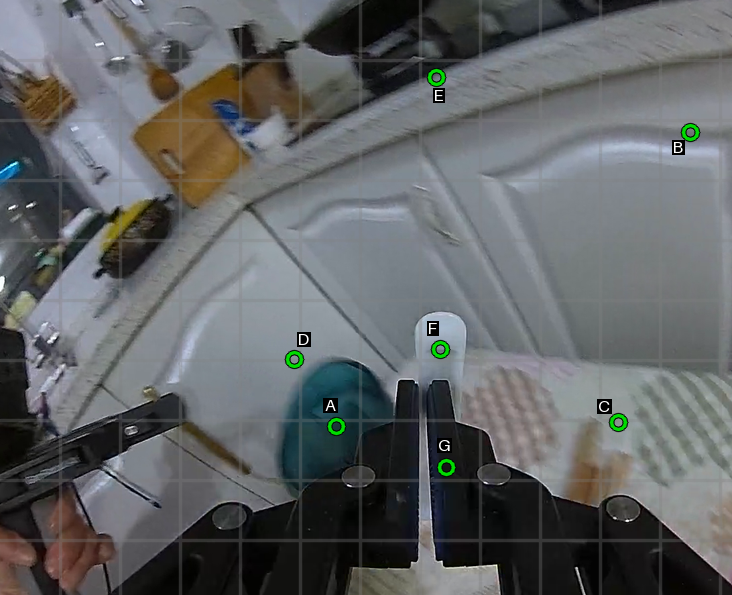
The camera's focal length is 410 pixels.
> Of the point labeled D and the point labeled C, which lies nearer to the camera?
point labeled C
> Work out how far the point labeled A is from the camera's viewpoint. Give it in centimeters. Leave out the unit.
37.9
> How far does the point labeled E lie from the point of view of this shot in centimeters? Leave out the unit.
45.3
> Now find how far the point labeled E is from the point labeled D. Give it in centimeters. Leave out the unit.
65.7
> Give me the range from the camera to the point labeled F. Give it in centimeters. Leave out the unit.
11.9
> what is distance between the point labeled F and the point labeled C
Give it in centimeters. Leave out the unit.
27.8
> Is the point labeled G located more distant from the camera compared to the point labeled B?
no
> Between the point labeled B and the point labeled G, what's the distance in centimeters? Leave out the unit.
42.7
